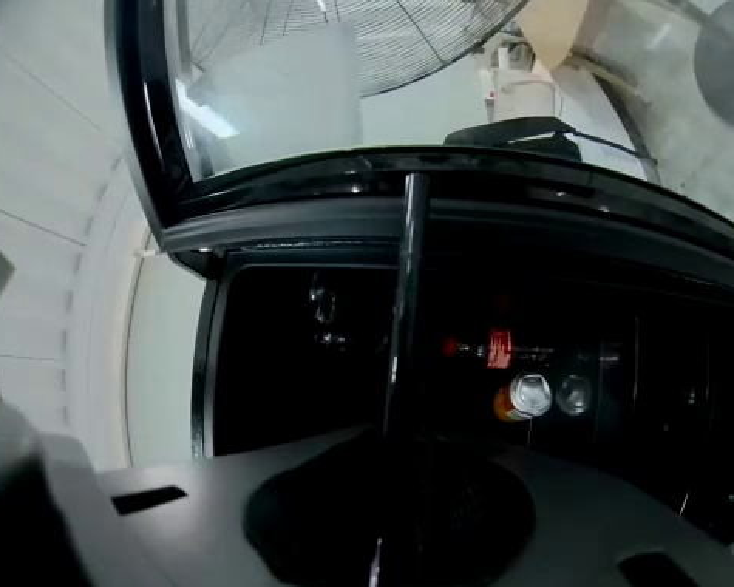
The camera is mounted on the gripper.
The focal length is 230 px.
how much farther the can tops seen at (532, 396) is than the spot at (278, 196) = 13 centimeters
how much farther the spot at (325, 295) is than the spot at (243, 190) = 9 centimeters
how much farther the spot at (499, 331) is than the spot at (221, 309) = 10 centimeters
how much farther the spot at (558, 379) is than the spot at (235, 212) = 12 centimeters
the can tops seen at (532, 396) to the spot at (325, 295) straight line = 29 centimeters
